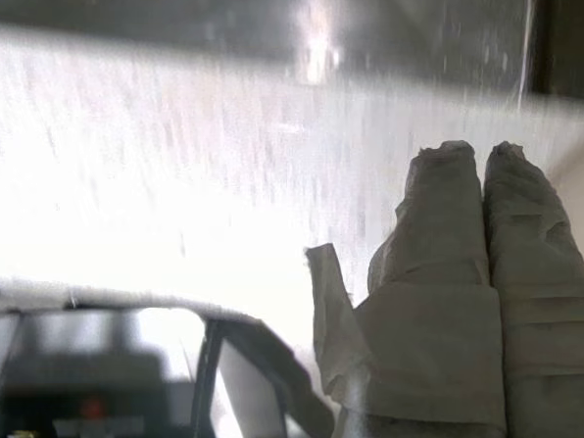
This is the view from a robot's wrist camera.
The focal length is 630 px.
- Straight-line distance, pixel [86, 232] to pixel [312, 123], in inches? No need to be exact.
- Close to 4 in.
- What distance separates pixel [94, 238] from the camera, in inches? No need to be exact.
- I'd say 11 in.
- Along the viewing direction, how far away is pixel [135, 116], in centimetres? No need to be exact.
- 30 cm or so.
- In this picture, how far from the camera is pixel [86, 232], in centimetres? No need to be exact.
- Depth: 29 cm.
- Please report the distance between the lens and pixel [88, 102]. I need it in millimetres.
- I'd estimate 299 mm.
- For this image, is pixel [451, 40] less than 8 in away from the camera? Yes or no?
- No.
